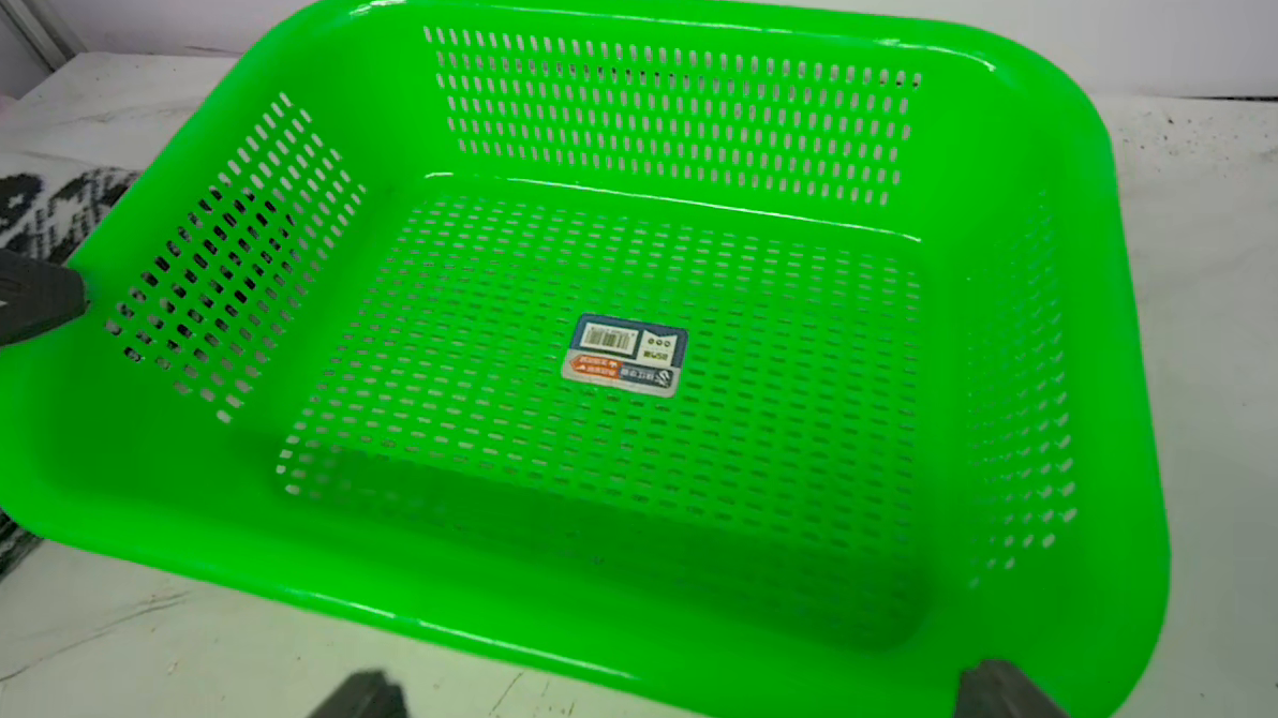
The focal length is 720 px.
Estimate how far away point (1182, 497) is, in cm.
29.1
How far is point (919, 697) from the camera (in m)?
0.18
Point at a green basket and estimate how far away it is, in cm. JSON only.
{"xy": [817, 488], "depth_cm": 30.3}
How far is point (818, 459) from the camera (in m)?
0.31
